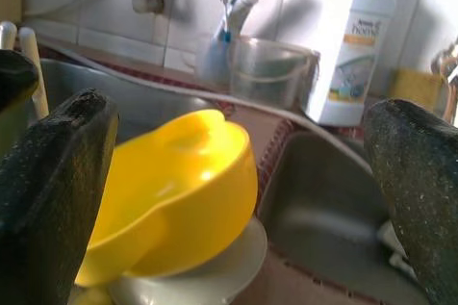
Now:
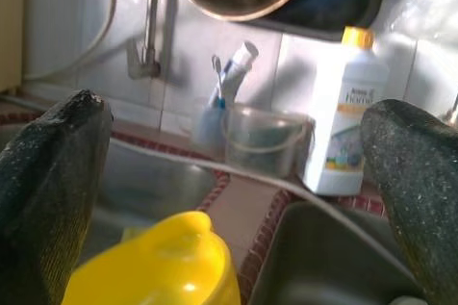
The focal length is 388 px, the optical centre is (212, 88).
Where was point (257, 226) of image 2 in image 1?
[263, 146]
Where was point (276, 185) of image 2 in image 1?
[280, 114]
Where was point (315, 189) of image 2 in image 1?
[317, 119]
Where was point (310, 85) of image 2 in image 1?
[315, 18]
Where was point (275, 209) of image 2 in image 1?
[280, 135]
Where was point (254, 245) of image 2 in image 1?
[261, 162]
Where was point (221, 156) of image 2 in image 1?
[226, 88]
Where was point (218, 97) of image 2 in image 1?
[224, 30]
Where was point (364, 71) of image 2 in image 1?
[371, 3]
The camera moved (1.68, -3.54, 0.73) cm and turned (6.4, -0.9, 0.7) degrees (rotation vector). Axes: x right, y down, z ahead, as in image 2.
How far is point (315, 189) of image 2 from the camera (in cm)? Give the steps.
Match in image 1: (317, 119)
Lens distortion: small
Without the rotation = (317, 119) rotated by (-6.4, 0.9, -0.7) degrees = (326, 162)
Parallax in y = 162 - 189 = -27 px
Pixels from centre = 162 - 88 = 74 px
Depth = (focal length * move down - pixels from centre * move ahead) / parallax = (388 * (-3.54) - 74 * 0.73) / (-27) = (-1373.52 - 54.02) / (-27) = -1427.54 / (-27) = 52.9 cm
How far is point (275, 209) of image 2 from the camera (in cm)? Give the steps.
Match in image 1: (280, 135)
Lens distortion: small
Without the rotation = (280, 135) rotated by (-6.4, 0.9, -0.7) degrees = (289, 179)
Parallax in y = 179 - 209 = -30 px
Pixels from centre = 179 - 88 = 91 px
Depth = (focal length * move down - pixels from centre * move ahead) / parallax = (388 * (-3.54) - 91 * 0.73) / (-30) = (-1373.52 - 66.43) / (-30) = -1439.95 / (-30) = 48.0 cm
